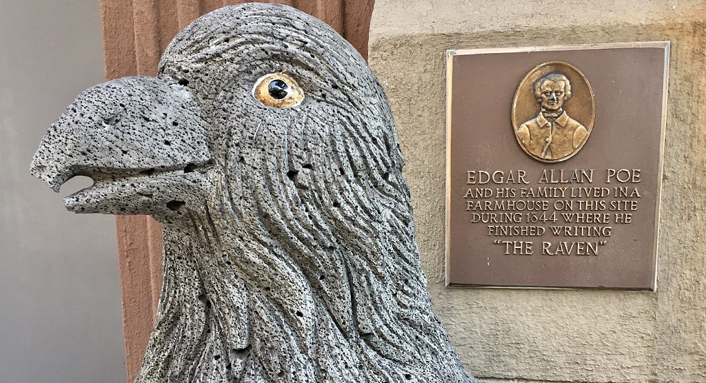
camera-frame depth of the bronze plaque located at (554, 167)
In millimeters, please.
About 1140 millimeters
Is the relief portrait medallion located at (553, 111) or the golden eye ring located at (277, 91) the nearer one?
The golden eye ring
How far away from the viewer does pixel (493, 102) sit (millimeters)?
About 1138 millimeters
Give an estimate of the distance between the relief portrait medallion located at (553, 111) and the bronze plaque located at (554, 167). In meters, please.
About 0.118 meters
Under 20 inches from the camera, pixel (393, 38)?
No
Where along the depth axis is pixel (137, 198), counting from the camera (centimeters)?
About 65.1 centimeters
